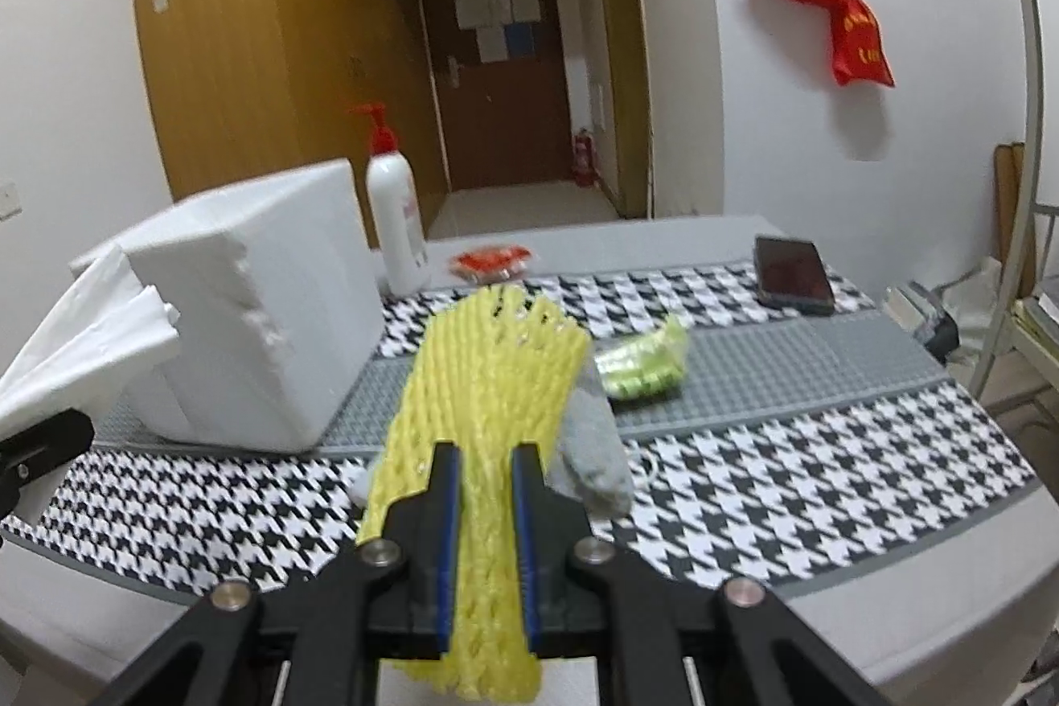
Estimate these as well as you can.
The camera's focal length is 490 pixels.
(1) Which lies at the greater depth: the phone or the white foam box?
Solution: the phone
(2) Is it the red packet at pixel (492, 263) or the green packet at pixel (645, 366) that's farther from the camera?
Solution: the red packet
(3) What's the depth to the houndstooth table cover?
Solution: 22.2 cm
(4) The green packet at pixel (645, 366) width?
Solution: 4.4 cm
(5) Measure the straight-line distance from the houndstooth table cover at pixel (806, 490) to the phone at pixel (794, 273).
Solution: 27.6 cm
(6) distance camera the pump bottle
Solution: 47.0 cm
